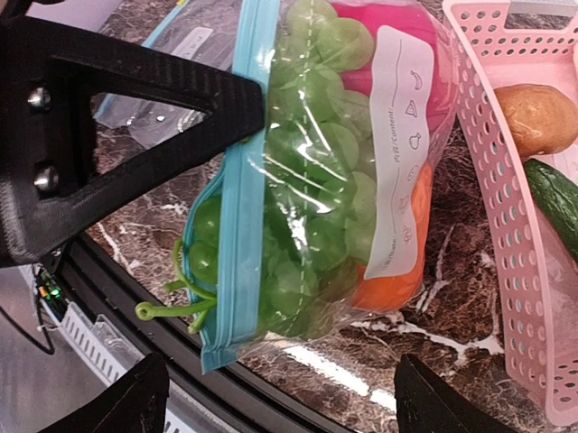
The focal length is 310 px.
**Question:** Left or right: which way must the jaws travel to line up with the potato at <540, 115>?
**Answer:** Going by the photo, right.

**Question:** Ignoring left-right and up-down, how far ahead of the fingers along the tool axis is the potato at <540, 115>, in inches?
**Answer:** Close to 4.2 in.

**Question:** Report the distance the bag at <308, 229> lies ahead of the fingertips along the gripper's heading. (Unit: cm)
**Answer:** 1.7 cm forward.

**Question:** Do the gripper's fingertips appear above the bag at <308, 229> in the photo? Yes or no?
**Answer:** No.

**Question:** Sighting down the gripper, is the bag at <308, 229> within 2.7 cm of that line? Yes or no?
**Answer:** No.

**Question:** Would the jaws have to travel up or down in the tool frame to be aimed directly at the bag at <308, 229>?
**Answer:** The gripper should go up.

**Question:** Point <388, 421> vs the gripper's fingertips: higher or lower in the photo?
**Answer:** Point <388, 421> is lower in the photo.

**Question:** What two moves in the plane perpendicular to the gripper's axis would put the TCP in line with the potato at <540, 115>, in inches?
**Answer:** It's 7.1 in right and 3.3 in up.

